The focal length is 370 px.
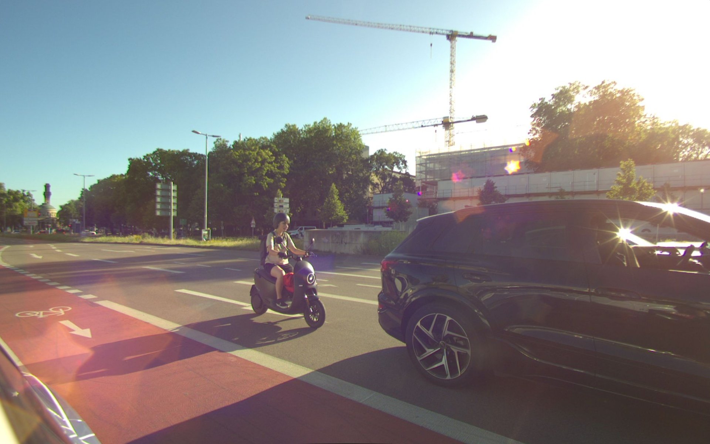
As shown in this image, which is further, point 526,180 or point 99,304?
point 526,180

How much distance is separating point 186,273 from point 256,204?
51.5 m

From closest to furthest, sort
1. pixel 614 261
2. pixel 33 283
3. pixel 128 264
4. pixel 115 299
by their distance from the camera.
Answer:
pixel 614 261
pixel 115 299
pixel 33 283
pixel 128 264

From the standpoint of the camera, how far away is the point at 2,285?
32.4 ft

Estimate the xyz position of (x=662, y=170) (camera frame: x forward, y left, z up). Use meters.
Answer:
(38.49, -32.68, 5.07)

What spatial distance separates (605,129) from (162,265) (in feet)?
174

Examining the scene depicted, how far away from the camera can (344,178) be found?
79116 mm

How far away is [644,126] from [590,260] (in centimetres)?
5659

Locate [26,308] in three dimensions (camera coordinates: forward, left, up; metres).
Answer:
(6.98, 6.10, -1.60)

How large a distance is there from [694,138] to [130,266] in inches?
2743

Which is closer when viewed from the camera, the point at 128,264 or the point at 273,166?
the point at 128,264

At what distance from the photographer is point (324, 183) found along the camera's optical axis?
244ft

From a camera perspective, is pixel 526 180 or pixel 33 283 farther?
pixel 526 180

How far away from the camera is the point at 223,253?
67.6 feet

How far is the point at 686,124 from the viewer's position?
54.1 meters

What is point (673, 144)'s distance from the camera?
53157 millimetres

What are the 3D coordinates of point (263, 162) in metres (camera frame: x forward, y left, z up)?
(64.77, 15.07, 9.96)

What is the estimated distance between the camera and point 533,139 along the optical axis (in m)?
60.0

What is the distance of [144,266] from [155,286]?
6.07 metres

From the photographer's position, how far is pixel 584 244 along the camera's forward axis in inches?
110

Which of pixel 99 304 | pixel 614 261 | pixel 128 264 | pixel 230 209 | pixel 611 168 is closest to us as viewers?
pixel 614 261

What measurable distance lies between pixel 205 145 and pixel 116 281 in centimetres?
2055

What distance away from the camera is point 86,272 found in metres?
12.6
